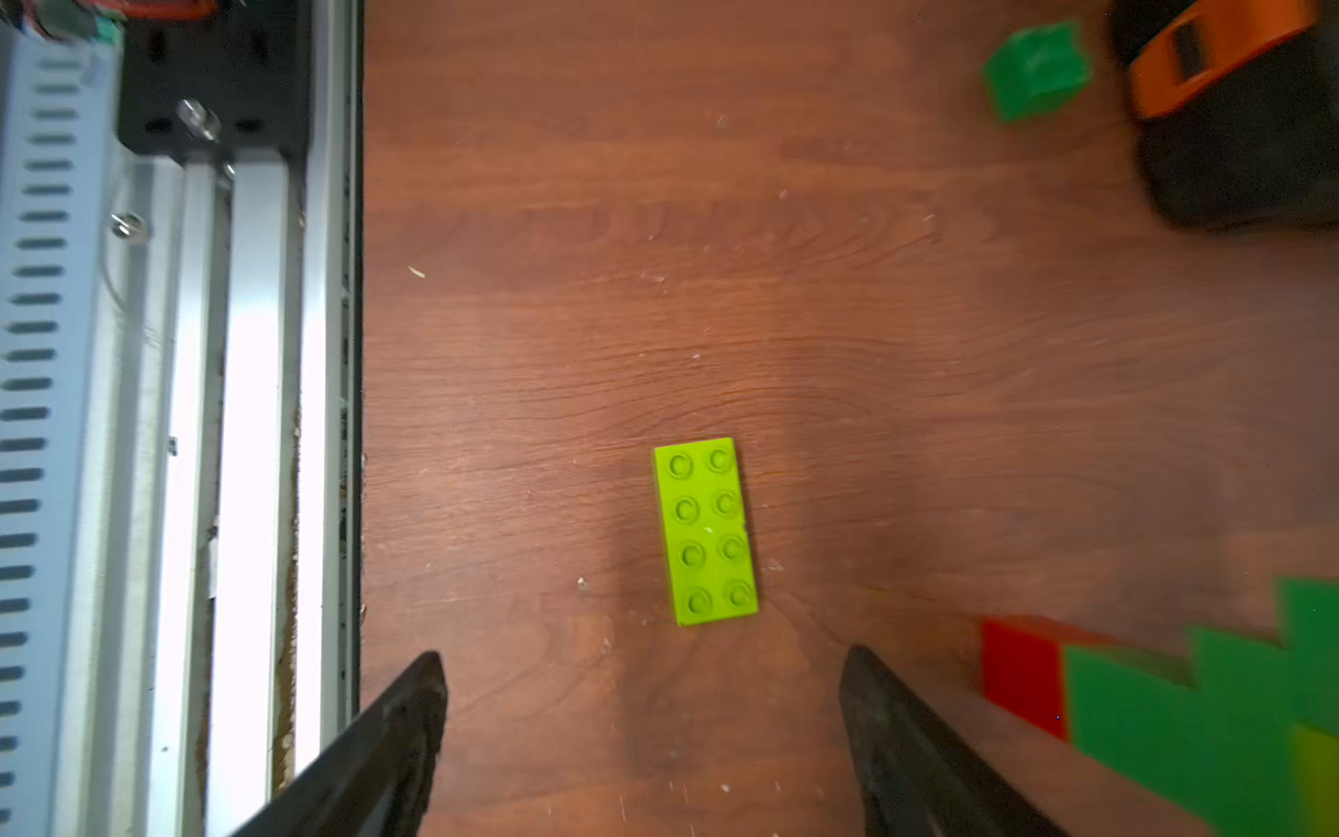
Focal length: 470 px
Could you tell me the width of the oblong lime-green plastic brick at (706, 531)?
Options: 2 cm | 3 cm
3 cm
